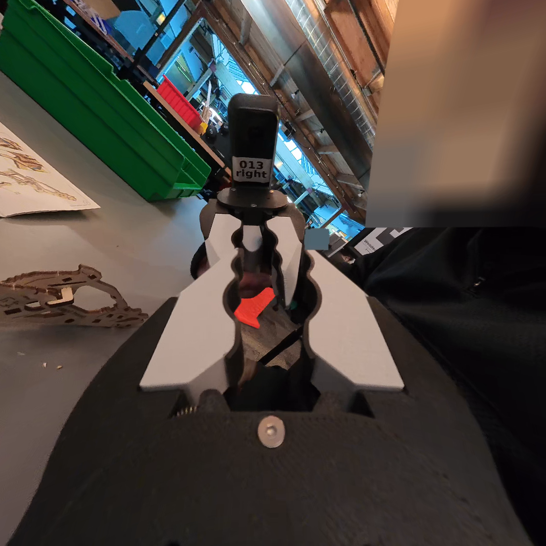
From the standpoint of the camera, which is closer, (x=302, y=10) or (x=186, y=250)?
(x=186, y=250)

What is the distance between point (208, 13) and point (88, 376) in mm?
7322

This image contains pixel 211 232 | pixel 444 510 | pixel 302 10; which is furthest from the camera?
pixel 302 10

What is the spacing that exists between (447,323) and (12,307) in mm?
304

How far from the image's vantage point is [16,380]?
0.119 m

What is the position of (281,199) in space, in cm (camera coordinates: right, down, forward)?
(0.9, -7.6, 23.7)

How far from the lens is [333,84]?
359.2 centimetres

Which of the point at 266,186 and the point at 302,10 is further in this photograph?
the point at 302,10

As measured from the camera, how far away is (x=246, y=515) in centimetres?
3.9

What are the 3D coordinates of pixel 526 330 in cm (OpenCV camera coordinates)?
(17.8, 4.0, 16.1)

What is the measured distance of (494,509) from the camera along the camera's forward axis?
0.042 meters

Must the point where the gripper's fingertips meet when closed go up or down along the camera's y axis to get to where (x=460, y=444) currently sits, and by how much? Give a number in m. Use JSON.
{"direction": "down", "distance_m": 0.053}

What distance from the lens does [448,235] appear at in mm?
264

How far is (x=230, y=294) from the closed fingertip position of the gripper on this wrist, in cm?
6.1

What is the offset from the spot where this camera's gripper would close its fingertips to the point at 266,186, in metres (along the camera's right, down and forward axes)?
(-0.008, -0.081, 0.104)

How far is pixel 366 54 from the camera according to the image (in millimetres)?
3302

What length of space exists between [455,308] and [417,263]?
0.075 m

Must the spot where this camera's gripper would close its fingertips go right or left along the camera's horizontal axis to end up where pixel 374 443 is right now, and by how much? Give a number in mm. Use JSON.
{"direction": "right", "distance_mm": 21}

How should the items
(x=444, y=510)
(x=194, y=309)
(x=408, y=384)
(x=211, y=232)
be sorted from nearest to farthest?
(x=444, y=510) < (x=408, y=384) < (x=194, y=309) < (x=211, y=232)

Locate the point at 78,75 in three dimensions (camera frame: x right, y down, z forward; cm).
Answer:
(-27.8, -28.1, 32.6)

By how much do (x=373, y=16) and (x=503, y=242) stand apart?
447.2 cm

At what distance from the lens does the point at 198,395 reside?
0.064m

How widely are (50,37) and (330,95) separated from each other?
4.379 meters

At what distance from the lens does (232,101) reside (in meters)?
0.188

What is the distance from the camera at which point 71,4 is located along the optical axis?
2.017 m

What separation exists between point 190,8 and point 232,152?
7314 mm

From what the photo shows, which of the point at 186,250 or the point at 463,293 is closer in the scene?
the point at 463,293
